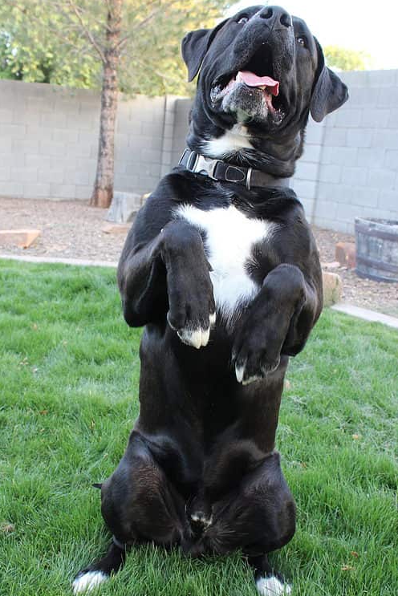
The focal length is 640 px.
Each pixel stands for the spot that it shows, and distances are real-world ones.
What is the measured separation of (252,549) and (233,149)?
128 cm

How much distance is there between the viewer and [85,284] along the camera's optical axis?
524cm

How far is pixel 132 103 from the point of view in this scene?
13.8 metres

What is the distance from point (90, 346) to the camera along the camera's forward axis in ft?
13.0

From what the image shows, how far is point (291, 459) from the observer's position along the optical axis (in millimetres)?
2854

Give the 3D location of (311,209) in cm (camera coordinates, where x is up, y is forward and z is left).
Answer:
(147, 1083, -188)

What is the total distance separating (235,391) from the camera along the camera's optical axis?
6.31ft

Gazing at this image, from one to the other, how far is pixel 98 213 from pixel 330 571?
9.25 metres

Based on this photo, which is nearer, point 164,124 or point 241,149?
point 241,149

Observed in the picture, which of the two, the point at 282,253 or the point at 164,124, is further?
the point at 164,124

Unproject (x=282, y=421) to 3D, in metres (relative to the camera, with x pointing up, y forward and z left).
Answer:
(-0.63, 3.23, -0.43)

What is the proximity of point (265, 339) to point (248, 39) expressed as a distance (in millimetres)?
972

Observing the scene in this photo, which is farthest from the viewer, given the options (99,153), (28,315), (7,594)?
(99,153)

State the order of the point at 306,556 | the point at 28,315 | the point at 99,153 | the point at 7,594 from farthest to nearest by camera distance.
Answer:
the point at 99,153 → the point at 28,315 → the point at 306,556 → the point at 7,594

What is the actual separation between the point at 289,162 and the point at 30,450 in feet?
5.28

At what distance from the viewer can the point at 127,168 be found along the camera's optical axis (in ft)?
46.1

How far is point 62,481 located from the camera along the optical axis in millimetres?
2469

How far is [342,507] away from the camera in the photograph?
2453 mm

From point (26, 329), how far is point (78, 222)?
217 inches

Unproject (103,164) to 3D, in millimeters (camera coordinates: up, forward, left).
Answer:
(2419, 11545, 1737)

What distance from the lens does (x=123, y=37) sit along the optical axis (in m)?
10.3

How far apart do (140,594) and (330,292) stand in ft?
14.2

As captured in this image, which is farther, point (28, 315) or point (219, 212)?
point (28, 315)
